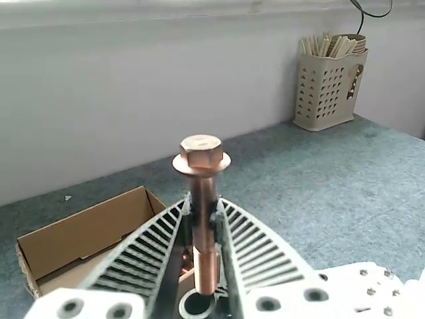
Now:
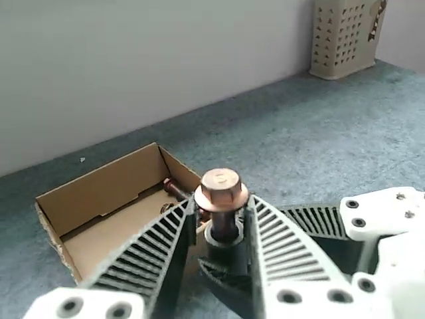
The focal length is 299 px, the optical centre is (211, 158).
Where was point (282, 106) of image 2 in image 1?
[267, 153]
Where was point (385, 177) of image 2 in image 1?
[362, 229]
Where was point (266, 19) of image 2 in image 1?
[254, 74]
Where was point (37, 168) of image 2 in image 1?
[20, 204]
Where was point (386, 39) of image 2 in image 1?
[364, 96]
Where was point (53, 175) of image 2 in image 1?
[36, 213]
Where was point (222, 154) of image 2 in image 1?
hidden
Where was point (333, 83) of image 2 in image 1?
[315, 134]
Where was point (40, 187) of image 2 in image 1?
[21, 225]
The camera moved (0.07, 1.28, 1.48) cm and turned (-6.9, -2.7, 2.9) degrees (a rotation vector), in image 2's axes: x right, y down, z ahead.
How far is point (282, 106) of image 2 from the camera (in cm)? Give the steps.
In image 1: (267, 153)
Lens distortion: small
Without the rotation = (267, 153) rotated by (6.9, 2.7, -2.9) degrees = (281, 113)
Shift in y = 113 − 106 = 7 px, too small to triangulate
Estimated depth ≈ 55.0 cm
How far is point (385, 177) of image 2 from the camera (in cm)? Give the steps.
In image 1: (362, 229)
Lens distortion: small
Without the rotation = (362, 229) rotated by (6.9, 2.7, -2.9) degrees = (379, 185)
Shift in y = 185 − 177 = 8 px, too small to triangulate
Estimated depth ≈ 38.4 cm
